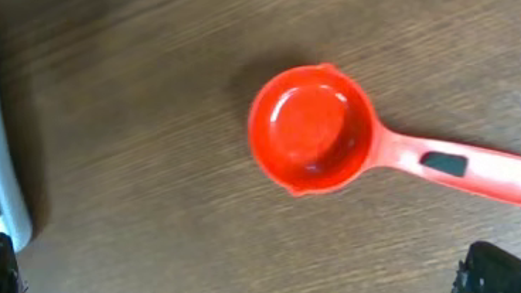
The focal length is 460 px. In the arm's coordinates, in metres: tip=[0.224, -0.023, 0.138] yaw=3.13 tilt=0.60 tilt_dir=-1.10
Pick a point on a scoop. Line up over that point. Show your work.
Scoop: at (322, 138)
Going straight down, the gripper lands at: (324, 192)
Error right in the picture ≈ -0.002 m
Error up in the picture ≈ 0.025 m
Picture right, in the arm's axes = (cos(yaw), sin(yaw)) = (cos(3.13), sin(3.13)) = (-1.000, 0.012)
Picture up, in the arm's axes = (-sin(yaw), cos(yaw)) = (-0.012, -1.000)
Move = error right × picture right + error up × picture up = -0.002 × (-1.000, 0.012) + 0.025 × (-0.012, -1.000) = (0.002, -0.025) m
Target = tip + move = (0.224, -0.023) + (0.002, -0.025) = (0.226, -0.048) m
Distance to move = √(0.002² + (-0.025)²) = 0.025 m
Lined up to begin with (within 0.02 m)? 0.025 ≥ 0.02, so no
